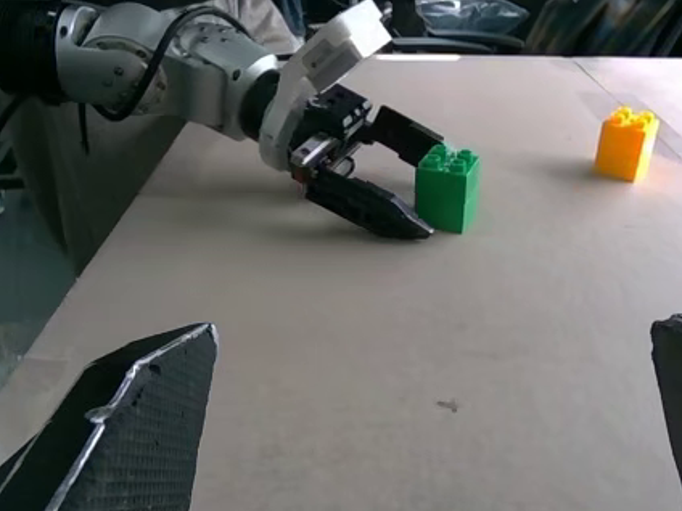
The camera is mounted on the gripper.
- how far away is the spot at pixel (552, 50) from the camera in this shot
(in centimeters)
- Depth: 102cm.
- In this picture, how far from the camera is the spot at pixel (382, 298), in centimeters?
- Roughly 31cm.
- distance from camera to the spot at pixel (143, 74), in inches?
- About 16in.
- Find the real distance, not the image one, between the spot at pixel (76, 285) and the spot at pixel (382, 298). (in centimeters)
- Close to 16cm.
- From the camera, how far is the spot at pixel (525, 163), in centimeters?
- 45cm from the camera.
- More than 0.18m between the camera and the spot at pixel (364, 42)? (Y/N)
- Y
